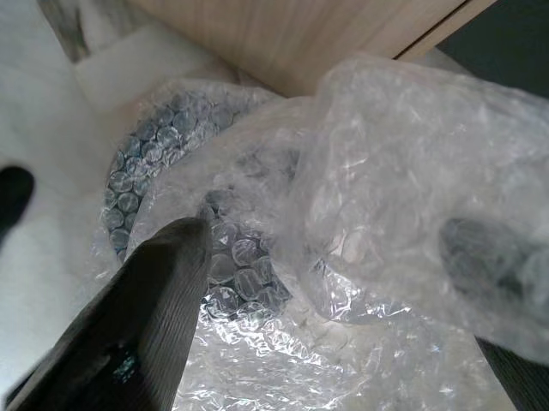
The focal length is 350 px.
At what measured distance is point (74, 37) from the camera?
647 millimetres

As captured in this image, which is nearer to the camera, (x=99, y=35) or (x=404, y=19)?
(x=404, y=19)

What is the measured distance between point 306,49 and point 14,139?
1.754ft

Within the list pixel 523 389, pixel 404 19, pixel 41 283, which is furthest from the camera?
pixel 41 283

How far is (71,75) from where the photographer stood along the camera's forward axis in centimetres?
64.3

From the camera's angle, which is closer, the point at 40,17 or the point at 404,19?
the point at 404,19

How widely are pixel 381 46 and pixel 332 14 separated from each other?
6.9 centimetres

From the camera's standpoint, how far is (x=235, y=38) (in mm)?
546

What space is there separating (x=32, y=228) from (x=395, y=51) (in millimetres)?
647

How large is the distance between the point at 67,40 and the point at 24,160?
0.774ft

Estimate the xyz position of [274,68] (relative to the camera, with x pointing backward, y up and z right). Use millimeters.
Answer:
(-580, 227, -2)

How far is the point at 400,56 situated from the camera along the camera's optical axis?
40.7 cm

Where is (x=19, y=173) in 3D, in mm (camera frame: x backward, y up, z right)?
(-607, 56, -449)

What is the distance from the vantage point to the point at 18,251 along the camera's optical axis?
609 mm

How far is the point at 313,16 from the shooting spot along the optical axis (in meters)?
0.41

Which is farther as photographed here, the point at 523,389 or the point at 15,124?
the point at 15,124

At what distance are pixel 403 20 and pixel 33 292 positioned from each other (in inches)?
27.69

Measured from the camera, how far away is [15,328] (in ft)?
1.98

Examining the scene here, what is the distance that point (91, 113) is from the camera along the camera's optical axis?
64.9 cm

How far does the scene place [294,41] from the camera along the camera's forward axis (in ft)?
1.57

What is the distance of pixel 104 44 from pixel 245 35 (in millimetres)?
317

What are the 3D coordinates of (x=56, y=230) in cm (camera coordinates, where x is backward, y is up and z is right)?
(-62.5, -4.6, -39.6)

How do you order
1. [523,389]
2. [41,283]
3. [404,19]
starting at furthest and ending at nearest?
[41,283], [404,19], [523,389]
